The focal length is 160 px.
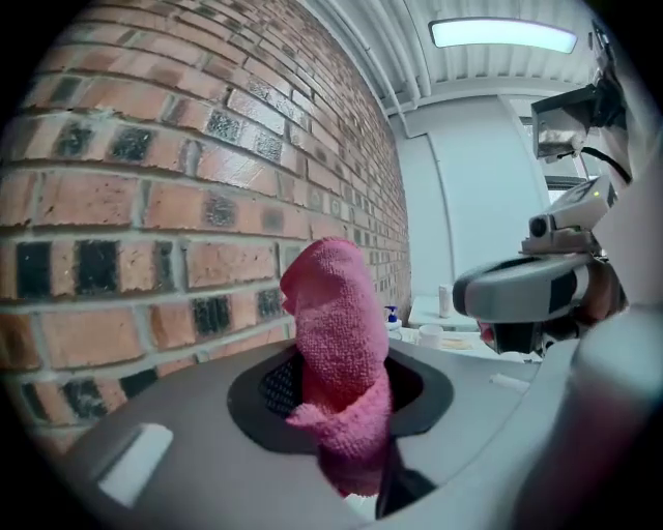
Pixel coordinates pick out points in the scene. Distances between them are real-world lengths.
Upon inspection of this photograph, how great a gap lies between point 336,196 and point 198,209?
294 millimetres

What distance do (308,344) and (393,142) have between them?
5.659ft

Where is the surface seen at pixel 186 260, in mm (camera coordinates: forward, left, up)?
(126, 149, 2)

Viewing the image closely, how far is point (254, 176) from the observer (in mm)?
189

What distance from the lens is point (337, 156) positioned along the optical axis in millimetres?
373

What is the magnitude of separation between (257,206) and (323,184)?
0.582 ft

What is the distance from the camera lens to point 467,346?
422mm

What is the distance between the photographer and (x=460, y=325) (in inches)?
25.55

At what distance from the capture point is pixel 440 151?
110.4 centimetres

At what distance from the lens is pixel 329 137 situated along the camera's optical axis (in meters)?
0.346

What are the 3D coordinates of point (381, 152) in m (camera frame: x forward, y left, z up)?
(0.780, -0.285, 0.641)

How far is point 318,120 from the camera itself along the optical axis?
0.308 meters

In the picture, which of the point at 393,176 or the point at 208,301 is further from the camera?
the point at 393,176

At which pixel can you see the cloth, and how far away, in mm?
[337,363], 62 mm

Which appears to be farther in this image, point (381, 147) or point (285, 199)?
point (381, 147)

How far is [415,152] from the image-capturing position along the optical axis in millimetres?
1240

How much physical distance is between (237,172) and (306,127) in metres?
0.212

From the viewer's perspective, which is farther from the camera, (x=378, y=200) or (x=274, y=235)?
(x=378, y=200)
